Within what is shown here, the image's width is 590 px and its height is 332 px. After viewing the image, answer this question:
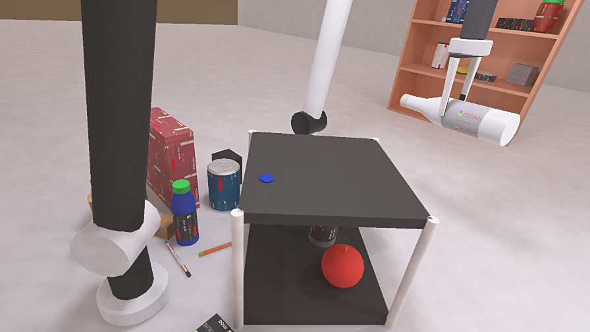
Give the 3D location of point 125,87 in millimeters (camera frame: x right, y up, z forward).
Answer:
(-166, 76, 280)

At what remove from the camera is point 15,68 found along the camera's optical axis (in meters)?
1.58

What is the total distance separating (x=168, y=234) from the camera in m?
0.59

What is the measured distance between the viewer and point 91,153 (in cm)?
31.8

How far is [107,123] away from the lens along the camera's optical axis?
29.3 cm

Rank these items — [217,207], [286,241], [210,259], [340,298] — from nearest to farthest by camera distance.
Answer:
[340,298], [210,259], [286,241], [217,207]

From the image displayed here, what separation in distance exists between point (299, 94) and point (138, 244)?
1377 mm

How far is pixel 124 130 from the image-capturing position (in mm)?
303

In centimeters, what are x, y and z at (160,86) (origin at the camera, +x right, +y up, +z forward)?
(-71.7, 42.5, 153.5)

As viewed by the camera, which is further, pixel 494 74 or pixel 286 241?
pixel 494 74

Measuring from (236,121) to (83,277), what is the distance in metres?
0.81

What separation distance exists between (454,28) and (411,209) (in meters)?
1.47

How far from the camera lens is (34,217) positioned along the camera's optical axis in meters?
0.62

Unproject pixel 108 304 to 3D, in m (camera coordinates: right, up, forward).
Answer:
(-0.278, -0.207, 0.429)

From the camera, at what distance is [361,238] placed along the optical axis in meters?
0.63

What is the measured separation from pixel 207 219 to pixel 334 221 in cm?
39.6

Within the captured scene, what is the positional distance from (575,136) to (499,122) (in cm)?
141.0

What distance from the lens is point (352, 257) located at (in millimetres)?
488

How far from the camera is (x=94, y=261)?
0.38m

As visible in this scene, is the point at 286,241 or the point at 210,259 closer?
the point at 210,259

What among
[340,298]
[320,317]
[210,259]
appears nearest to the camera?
[320,317]

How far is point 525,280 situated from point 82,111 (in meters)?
1.50
